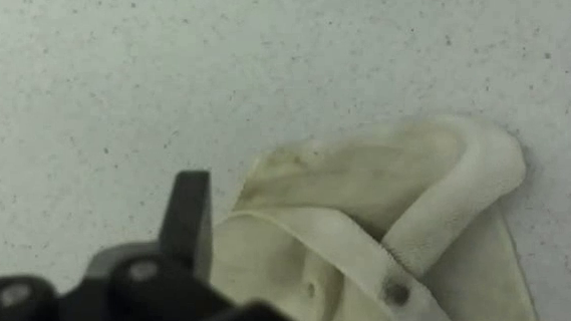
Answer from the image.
- Can you tell how far pixel <357, 111> is from the camera? Tell me briefly.
- From the lens, pixel <357, 111> is about 38.1 centimeters away.
- Can you tell how far pixel <544, 216> is from the camera? Tell me briefly.
- From the lens, pixel <544, 216> is about 39.9 centimeters away.
- Can you tell how far the towel at <470, 170> is from the camera? Tell me briefly.
- From the lens, the towel at <470, 170> is about 38.6 centimeters away.
